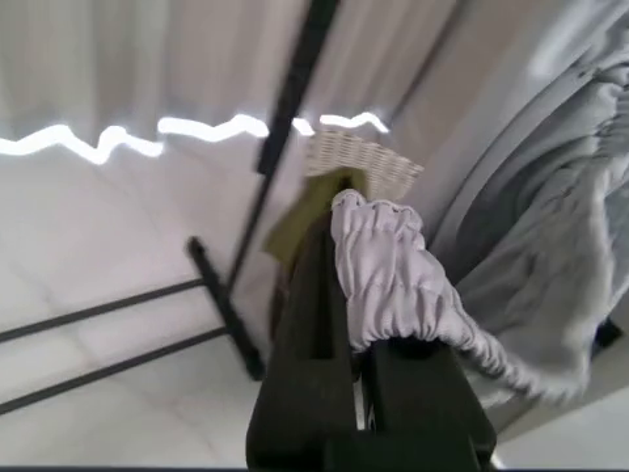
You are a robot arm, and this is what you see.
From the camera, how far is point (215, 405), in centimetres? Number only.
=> 88.0
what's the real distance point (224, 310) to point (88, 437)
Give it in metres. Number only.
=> 0.363
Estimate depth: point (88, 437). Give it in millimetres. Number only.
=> 766
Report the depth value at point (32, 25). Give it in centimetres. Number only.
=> 93.8
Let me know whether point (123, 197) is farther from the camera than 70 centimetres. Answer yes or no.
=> Yes
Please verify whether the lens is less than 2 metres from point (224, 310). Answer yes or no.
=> Yes
